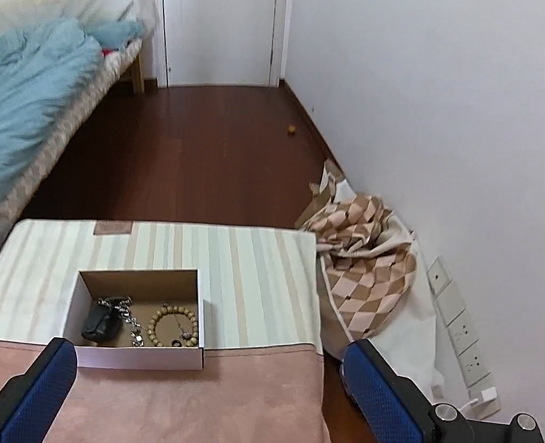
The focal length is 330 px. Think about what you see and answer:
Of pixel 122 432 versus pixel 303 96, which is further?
pixel 303 96

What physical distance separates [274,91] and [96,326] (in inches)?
93.23

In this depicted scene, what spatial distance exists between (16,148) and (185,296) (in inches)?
22.65

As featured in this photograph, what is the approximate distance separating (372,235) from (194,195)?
77.4 centimetres

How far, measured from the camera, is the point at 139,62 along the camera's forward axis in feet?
6.718

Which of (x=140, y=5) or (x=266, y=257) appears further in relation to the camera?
(x=140, y=5)

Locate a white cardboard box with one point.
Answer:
[139, 359]

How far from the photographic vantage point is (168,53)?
7.053 feet

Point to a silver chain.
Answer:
(125, 310)

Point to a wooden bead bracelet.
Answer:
(172, 326)

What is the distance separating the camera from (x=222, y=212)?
132.3 cm

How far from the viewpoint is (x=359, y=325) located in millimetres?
790

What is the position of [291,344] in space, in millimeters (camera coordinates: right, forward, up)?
(31, 449, -173)

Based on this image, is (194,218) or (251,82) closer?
(194,218)

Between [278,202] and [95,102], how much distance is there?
2.882 ft

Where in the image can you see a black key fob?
(98, 323)

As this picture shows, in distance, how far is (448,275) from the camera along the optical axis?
0.789 metres

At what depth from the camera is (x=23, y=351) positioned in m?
0.353

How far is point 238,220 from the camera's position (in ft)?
4.247

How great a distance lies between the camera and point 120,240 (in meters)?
0.546

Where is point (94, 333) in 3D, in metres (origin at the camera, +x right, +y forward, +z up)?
(-0.222, 0.356, -0.142)
